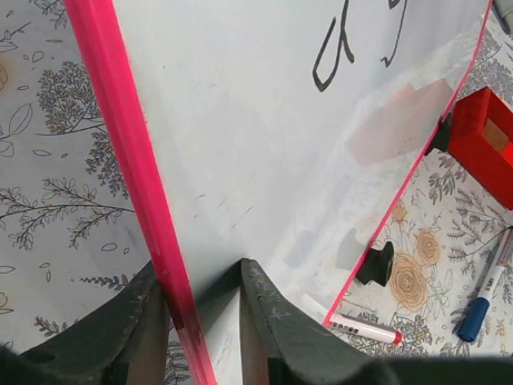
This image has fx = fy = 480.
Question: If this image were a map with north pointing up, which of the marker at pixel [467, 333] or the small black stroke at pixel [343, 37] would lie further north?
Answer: The small black stroke

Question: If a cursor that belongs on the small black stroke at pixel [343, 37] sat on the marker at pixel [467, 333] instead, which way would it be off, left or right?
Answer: Right

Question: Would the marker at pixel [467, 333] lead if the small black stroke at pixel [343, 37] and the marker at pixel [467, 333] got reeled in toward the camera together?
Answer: No

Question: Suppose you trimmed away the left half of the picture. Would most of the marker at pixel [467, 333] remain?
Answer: Yes

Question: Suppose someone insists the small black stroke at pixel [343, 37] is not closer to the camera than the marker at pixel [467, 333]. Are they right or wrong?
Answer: Wrong

